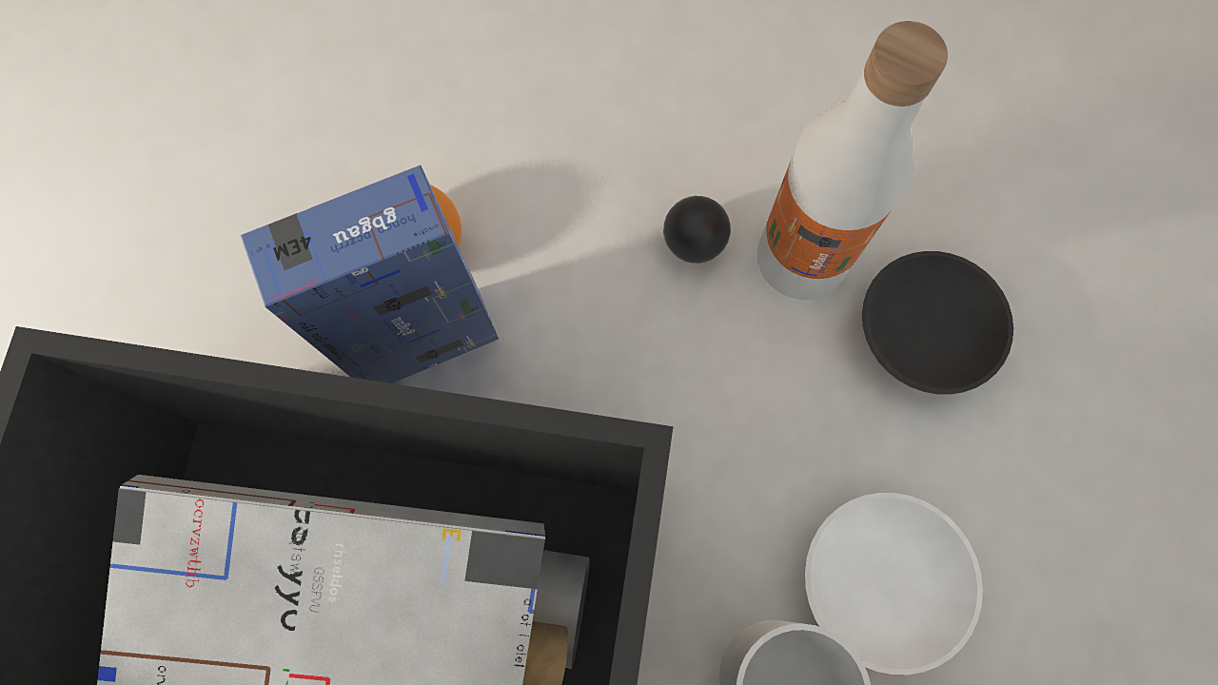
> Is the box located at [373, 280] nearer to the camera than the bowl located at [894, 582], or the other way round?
The box
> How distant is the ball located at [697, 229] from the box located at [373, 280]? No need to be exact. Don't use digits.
Twenty-one centimetres
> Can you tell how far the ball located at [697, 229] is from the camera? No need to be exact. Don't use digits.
Fifty-six centimetres
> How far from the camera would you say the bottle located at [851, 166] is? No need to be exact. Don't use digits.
Forty-three centimetres
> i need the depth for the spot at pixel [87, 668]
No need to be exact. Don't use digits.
Forty-nine centimetres
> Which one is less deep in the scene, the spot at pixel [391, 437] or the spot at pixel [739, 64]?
The spot at pixel [391, 437]
